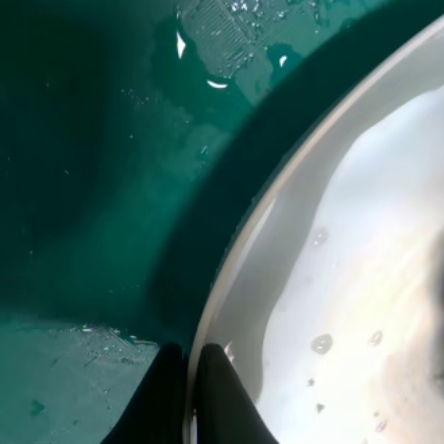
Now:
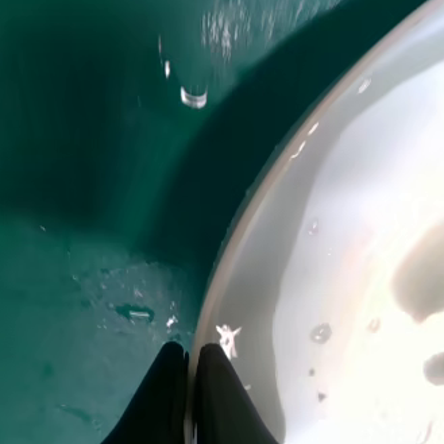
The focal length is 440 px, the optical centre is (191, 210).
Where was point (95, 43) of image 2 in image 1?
[98, 11]
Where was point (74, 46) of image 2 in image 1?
[72, 13]
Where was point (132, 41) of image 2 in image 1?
[146, 8]
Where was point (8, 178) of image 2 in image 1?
out of view
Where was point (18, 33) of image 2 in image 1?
out of view
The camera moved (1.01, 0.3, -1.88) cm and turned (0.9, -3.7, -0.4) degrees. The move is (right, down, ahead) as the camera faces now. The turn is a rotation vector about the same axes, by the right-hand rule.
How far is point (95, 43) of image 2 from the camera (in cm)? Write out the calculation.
Match in image 1: (98, 11)
Lens distortion: small
Corrected for the turn = (98, 11) rotated by (-0.9, 3.7, 0.4) degrees = (129, 21)
Shift in x = 129 - 95 = 34 px
Pixels from centre = 129 - 191 = -62 px
Depth = (focal length * move right - pixels from centre * move ahead) / shift = (440 * 1.01 - (-62) * (-1.88)) / 34 = (444.4 - 116.56) / 34 = 327.84 / 34 = 9.6 cm
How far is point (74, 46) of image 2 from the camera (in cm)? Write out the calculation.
Match in image 1: (72, 13)
Lens distortion: small
Corrected for the turn = (72, 13) rotated by (-0.9, 3.7, 0.4) degrees = (104, 23)
Shift in x = 104 - 74 = 30 px
Pixels from centre = 104 - 191 = -87 px
Depth = (focal length * move right - pixels from centre * move ahead) / shift = (440 * 1.01 - (-87) * (-1.88)) / 30 = (444.4 - 163.56) / 30 = 280.84 / 30 = 9.4 cm
